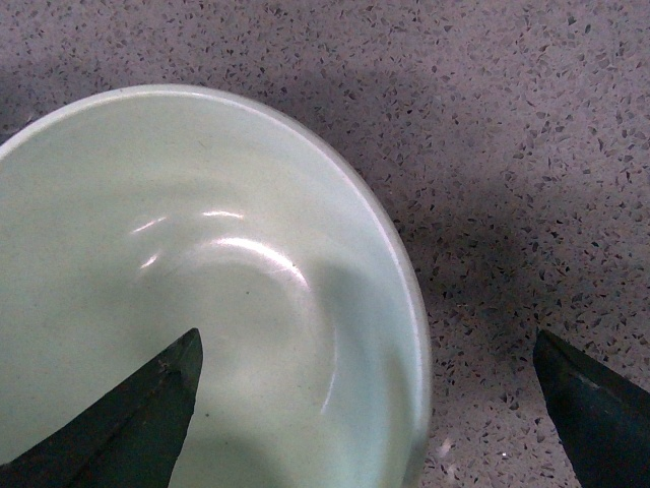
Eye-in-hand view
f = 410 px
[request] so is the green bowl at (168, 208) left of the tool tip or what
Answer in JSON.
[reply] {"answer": true}
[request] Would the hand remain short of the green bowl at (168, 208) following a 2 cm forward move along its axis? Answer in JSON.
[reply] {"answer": true}
